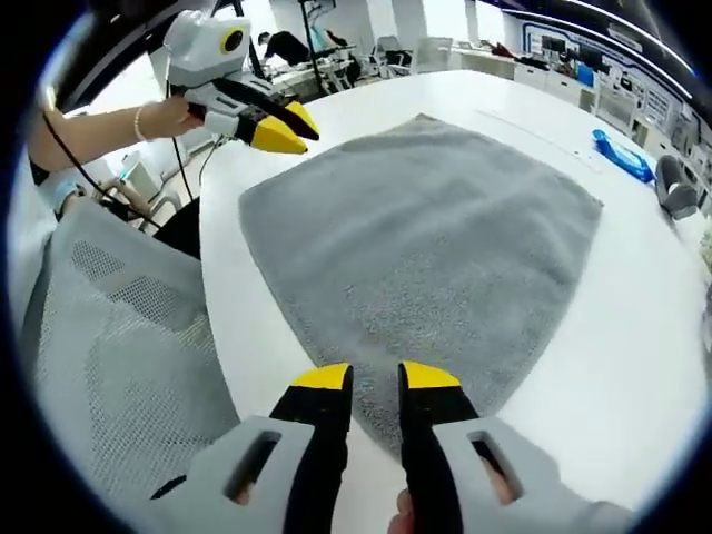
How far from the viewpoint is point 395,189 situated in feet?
0.803

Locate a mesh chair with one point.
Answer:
(111, 345)

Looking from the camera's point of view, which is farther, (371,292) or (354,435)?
(371,292)

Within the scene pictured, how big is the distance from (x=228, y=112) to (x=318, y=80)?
2.032 m

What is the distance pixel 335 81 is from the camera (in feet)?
5.802

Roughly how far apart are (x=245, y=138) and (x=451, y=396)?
22.5 centimetres

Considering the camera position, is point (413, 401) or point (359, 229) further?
point (359, 229)

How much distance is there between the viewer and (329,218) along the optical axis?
234 mm

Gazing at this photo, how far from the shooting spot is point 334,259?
0.201 m

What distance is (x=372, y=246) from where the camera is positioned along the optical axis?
20.2 cm

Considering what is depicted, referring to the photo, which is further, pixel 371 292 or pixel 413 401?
pixel 371 292

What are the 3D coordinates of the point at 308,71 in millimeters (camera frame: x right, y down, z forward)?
(-547, -1705, 1585)

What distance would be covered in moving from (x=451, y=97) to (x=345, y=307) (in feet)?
1.892

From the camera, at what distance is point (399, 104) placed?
0.450m

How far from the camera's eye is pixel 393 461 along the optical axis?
0.104 m

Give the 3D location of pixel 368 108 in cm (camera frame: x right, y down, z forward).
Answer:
(0.0, -34.2, 45.6)

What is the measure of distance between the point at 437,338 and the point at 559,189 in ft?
0.817

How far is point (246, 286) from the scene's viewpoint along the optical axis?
0.664 feet
